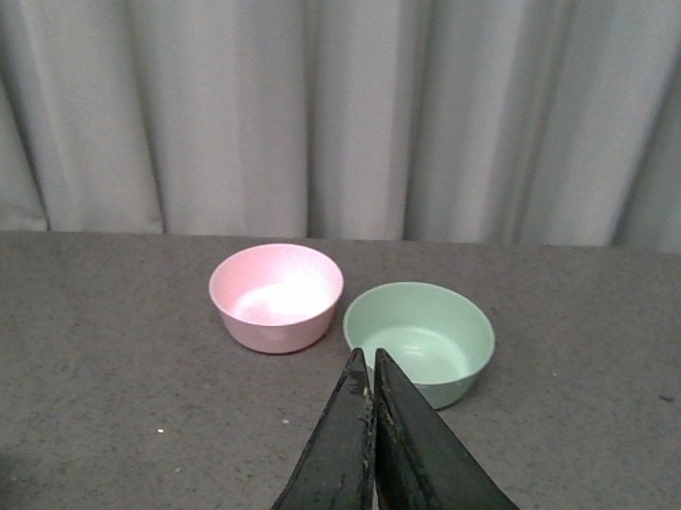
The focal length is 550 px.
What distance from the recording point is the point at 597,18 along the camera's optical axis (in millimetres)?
540

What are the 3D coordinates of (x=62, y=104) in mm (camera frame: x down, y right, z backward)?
(-152, -281, -527)

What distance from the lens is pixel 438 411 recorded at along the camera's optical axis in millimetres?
436

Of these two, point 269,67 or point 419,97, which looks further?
point 419,97

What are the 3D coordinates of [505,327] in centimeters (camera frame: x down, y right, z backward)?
(6.9, 15.5, -52.3)

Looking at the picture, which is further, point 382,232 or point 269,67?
point 382,232

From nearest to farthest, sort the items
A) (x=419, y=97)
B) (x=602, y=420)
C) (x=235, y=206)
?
(x=602, y=420)
(x=419, y=97)
(x=235, y=206)

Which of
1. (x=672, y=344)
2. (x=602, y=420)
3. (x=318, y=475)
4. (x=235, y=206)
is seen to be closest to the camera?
(x=318, y=475)

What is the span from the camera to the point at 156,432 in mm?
407

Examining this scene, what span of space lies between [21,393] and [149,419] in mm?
116

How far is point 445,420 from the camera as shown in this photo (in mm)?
429

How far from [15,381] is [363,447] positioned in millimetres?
470

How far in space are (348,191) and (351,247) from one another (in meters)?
0.065

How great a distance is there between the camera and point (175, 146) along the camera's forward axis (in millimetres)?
583

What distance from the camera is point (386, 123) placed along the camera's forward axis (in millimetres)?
564

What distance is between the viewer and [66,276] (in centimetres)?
56.7

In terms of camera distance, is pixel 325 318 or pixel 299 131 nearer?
pixel 325 318

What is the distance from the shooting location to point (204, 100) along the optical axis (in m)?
0.545

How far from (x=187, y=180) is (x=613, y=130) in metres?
0.464

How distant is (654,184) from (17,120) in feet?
2.388

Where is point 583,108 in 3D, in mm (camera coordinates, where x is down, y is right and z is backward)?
(-157, 258, -587)

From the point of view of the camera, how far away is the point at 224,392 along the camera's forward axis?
443 mm

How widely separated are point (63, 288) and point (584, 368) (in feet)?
1.666
